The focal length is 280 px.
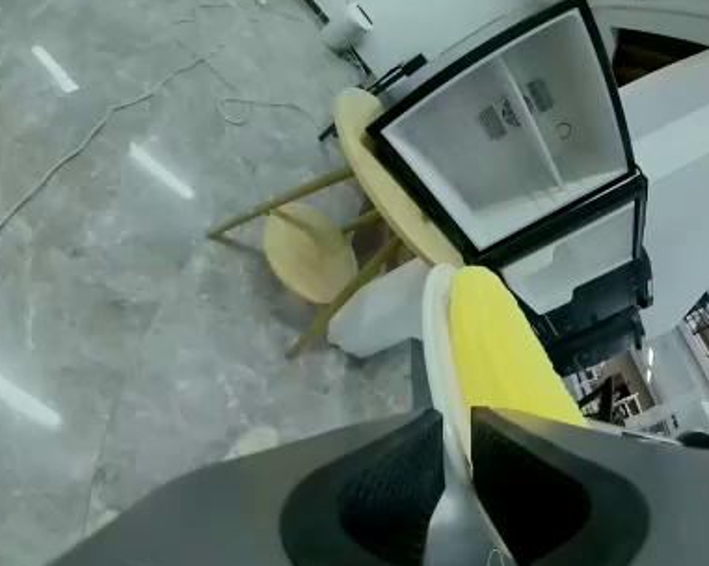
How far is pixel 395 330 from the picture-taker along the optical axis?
1094mm

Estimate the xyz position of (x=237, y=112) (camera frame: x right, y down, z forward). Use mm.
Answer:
(-635, -830, 1332)

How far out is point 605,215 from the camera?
1.482 ft

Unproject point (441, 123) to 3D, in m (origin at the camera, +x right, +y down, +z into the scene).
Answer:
(0.202, -0.412, 0.637)

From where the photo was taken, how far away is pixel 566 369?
167.4 centimetres

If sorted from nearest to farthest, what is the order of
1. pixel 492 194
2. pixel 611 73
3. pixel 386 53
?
pixel 611 73 → pixel 492 194 → pixel 386 53

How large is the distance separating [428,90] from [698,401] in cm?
644.7

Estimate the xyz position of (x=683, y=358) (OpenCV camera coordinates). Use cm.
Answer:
(577.1, 153.5, 272.8)

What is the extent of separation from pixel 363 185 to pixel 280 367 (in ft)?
2.485

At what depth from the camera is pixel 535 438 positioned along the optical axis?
0.202 feet

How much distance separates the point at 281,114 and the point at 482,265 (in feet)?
5.158

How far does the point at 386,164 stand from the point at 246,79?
1.479 metres

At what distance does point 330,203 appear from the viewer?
5.326ft

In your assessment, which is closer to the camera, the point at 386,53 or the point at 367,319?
the point at 367,319

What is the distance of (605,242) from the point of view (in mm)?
565

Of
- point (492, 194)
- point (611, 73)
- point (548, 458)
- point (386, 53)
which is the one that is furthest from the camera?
point (386, 53)

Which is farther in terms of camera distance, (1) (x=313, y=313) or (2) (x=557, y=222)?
(1) (x=313, y=313)

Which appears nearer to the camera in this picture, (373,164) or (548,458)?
(548,458)

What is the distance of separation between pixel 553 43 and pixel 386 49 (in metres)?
3.219

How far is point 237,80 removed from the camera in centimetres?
140.2

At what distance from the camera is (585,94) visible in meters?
0.398

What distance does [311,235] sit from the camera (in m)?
0.988

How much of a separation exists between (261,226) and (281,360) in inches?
21.67
